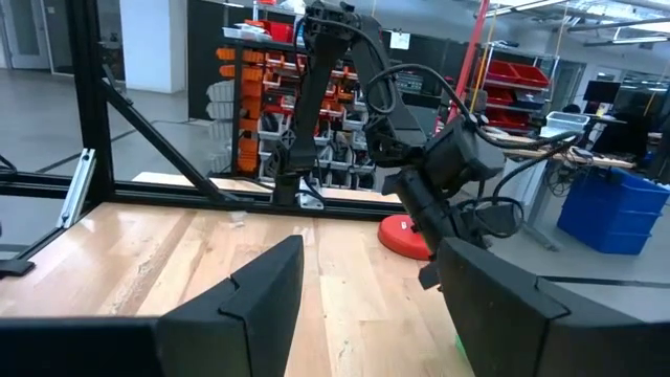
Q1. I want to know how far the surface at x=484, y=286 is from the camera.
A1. approximately 8 cm

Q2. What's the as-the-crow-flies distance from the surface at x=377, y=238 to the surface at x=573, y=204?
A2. approximately 306 cm

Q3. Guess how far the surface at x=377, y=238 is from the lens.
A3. approximately 67 cm

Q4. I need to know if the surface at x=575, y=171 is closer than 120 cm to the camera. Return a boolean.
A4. false

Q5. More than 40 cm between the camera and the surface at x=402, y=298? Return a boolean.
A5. true

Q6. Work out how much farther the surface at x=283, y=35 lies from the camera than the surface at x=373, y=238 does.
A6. approximately 158 cm

